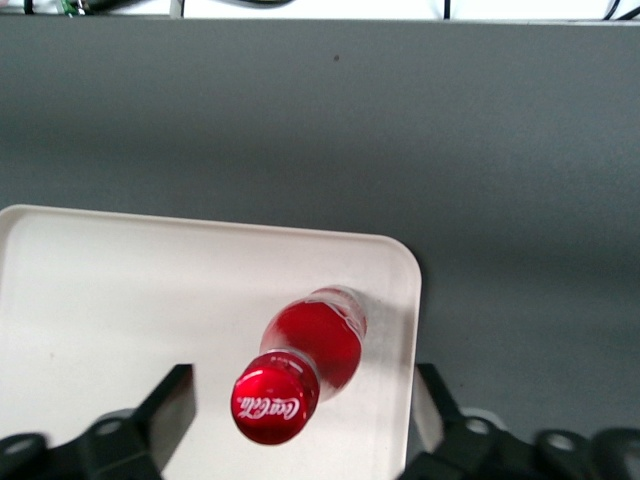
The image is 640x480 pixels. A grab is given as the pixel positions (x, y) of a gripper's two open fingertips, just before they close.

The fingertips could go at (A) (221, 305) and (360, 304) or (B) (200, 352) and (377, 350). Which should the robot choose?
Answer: B

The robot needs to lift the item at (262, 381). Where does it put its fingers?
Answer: [[236, 341], [340, 412]]

